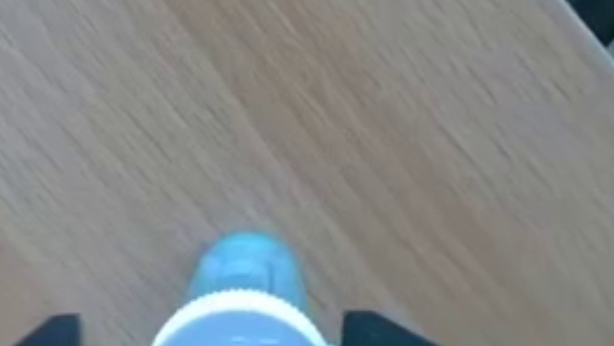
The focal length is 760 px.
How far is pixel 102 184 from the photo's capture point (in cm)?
15.6

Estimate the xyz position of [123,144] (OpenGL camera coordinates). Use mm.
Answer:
(-38, 6, -156)

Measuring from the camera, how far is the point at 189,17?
0.505ft

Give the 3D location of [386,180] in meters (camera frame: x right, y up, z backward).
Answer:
(0.015, -0.002, -0.159)

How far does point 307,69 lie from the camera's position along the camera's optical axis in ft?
0.513

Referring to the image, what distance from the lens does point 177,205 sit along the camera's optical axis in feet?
0.517

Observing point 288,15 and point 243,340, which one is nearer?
point 243,340

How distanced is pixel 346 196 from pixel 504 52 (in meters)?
0.040

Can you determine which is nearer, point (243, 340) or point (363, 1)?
point (243, 340)

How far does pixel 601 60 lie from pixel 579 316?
0.050 m

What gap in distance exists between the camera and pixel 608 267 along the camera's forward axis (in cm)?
16.4

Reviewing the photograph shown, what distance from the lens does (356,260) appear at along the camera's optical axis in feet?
0.528

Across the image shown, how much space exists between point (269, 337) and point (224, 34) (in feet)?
0.248

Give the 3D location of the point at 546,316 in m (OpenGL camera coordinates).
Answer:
(0.047, -0.029, -0.164)

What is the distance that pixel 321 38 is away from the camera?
0.511 feet

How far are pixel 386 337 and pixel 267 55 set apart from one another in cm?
7.5

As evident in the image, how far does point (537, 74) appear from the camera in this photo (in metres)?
0.159

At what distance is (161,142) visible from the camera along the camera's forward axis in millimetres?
156

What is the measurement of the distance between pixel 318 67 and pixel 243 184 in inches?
1.10
